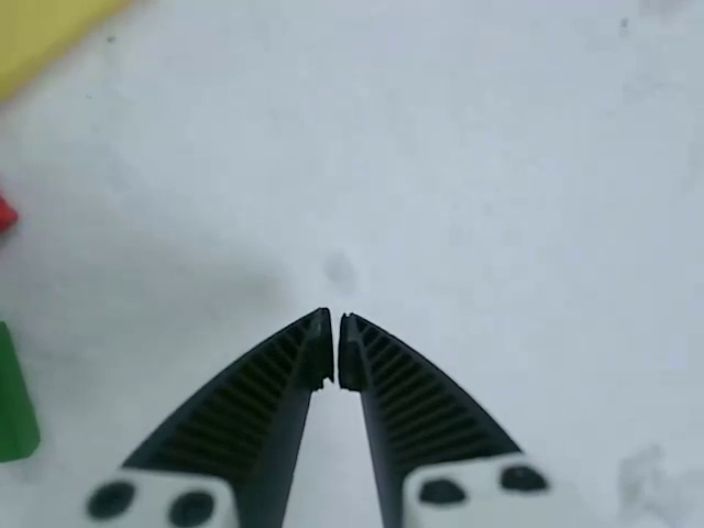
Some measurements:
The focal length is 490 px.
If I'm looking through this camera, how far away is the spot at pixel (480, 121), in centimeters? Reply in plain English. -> From the viewpoint of this photo, the spot at pixel (480, 121) is 14.4 cm away.
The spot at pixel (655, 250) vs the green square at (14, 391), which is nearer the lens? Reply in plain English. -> Of the spot at pixel (655, 250) and the green square at (14, 391), the one in front from the camera's view is the green square at (14, 391).
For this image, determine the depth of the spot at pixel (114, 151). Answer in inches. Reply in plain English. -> The camera sees the spot at pixel (114, 151) at a depth of 4.9 in.
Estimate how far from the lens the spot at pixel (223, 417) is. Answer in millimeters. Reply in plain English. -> Measured from the camera, the spot at pixel (223, 417) is 93 mm away.
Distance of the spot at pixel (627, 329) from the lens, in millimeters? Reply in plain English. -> The distance from the camera to the spot at pixel (627, 329) is 168 mm.
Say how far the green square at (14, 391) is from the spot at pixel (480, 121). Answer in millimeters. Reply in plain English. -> Measured point to point, the green square at (14, 391) and the spot at pixel (480, 121) are 144 mm apart.
